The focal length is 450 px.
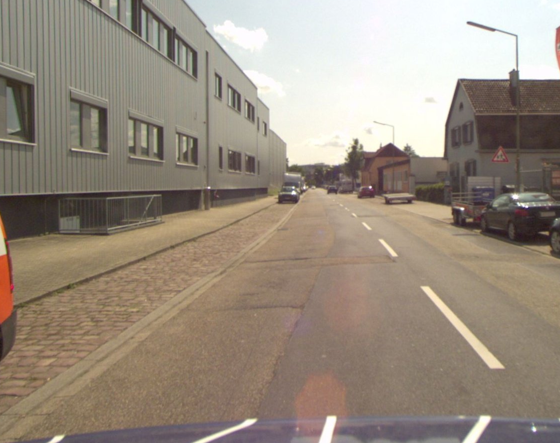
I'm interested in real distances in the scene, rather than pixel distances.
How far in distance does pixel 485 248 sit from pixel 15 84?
12409 mm

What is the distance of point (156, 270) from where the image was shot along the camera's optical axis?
390 inches

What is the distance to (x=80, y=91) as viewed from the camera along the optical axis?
14726 millimetres

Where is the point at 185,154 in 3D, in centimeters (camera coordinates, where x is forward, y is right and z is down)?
(2483, -485, -366)

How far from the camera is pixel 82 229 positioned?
15.5m

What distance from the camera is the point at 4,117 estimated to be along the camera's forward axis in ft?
38.8

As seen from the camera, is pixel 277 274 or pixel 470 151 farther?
pixel 470 151

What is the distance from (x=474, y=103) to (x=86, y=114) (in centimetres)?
2842

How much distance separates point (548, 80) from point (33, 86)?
3749 centimetres

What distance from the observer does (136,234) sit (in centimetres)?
1504

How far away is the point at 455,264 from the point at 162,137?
52.4ft

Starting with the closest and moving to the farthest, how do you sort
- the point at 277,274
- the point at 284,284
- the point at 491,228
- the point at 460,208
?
the point at 284,284
the point at 277,274
the point at 491,228
the point at 460,208

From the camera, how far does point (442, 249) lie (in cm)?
1046

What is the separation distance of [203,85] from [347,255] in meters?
19.5

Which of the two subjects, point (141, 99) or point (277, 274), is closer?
point (277, 274)

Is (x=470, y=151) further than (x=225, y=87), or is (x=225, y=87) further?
(x=470, y=151)

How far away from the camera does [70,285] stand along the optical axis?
8.11m

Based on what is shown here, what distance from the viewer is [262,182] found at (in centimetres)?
5140

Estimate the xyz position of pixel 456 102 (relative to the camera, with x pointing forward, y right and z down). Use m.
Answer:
(37.60, 15.68, -10.45)

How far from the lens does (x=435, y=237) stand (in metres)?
12.7

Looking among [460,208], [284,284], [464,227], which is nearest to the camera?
[284,284]

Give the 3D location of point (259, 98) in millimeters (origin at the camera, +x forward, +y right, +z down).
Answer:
(44665, -1737, -12257)

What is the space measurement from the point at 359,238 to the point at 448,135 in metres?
32.0
